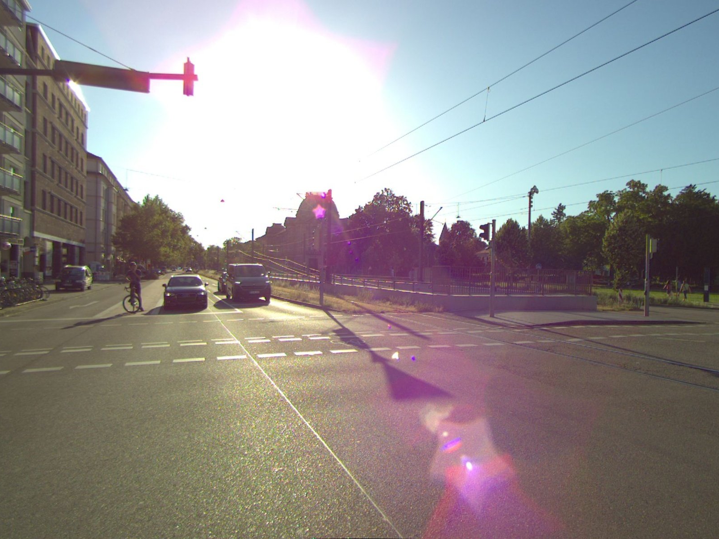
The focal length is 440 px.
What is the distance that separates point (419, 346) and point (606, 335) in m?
5.30

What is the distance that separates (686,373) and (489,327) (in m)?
5.70

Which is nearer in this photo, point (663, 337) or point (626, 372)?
point (626, 372)

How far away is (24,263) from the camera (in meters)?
36.8

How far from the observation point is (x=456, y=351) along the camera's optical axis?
8.60m

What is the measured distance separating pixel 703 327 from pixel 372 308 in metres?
10.8

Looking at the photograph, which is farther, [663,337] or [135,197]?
[135,197]

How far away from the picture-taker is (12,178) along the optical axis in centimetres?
3013

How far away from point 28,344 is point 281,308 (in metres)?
9.11

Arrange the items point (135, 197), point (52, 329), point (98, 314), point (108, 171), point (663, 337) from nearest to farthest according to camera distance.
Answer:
point (663, 337), point (52, 329), point (98, 314), point (135, 197), point (108, 171)

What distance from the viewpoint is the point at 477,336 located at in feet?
34.9

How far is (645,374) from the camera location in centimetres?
689

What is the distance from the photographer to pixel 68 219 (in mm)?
48721

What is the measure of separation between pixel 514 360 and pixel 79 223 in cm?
5936

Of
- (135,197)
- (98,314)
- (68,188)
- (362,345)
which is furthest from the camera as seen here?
(135,197)

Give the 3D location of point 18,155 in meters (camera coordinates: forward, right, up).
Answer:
(33.92, -25.85, 8.31)

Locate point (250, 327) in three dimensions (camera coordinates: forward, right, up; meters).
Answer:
(11.96, -2.95, -1.50)

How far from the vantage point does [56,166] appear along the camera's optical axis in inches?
1767

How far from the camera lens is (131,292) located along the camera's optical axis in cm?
1771

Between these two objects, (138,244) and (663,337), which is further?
(138,244)

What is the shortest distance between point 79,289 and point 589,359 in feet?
108

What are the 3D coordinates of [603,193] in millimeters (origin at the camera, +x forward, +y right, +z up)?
(76310, 42328, 12578)

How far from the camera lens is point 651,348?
30.4 ft
